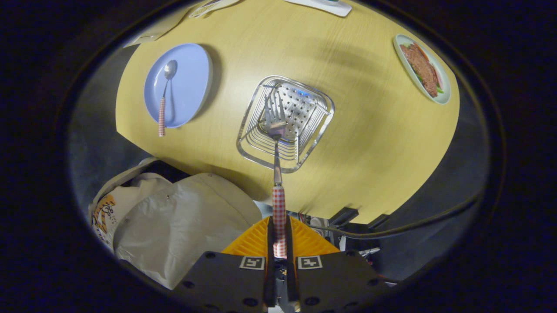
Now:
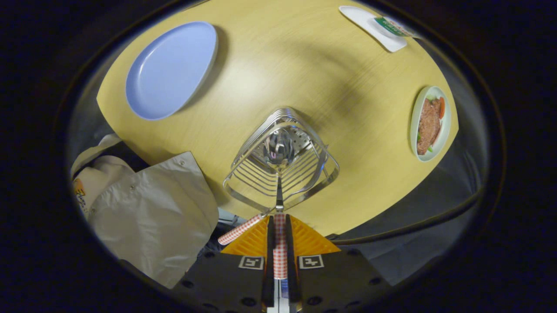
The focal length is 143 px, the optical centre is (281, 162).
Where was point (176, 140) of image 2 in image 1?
[204, 143]
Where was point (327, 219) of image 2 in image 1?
[369, 197]
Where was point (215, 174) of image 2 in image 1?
[246, 165]
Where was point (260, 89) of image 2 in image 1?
[256, 79]
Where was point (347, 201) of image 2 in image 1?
[385, 169]
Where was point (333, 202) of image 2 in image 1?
[371, 172]
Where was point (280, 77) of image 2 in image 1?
[267, 64]
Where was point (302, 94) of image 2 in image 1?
[291, 71]
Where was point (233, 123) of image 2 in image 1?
[246, 112]
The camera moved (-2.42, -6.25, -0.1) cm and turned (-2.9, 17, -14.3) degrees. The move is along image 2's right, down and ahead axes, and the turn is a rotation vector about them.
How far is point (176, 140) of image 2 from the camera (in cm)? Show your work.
Match in image 1: (204, 143)
Lens distortion: too large to triangulate
Depth: about 21.9 cm
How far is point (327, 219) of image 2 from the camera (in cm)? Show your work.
Match in image 1: (369, 197)
Lens distortion: too large to triangulate
Depth: about 36.8 cm
